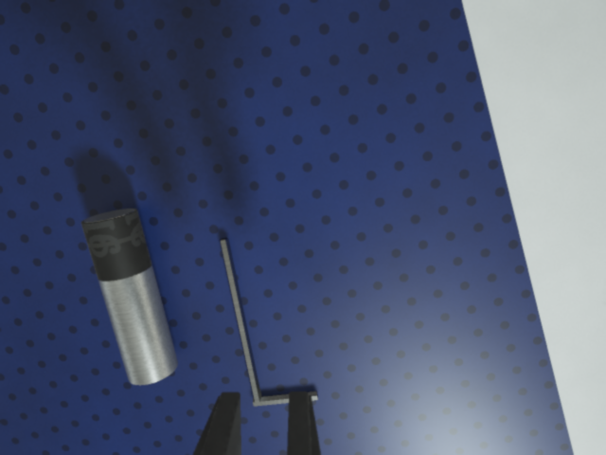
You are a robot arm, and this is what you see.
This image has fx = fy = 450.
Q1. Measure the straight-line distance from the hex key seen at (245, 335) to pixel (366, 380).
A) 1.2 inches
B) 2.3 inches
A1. B

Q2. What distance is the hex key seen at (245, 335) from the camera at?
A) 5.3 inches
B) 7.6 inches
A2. B

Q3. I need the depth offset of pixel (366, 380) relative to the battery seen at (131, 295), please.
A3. 1.1 inches.

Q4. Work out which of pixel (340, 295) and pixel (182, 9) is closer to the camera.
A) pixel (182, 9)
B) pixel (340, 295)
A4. A

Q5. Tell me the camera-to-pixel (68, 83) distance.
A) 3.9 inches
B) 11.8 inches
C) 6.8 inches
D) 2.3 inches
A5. C

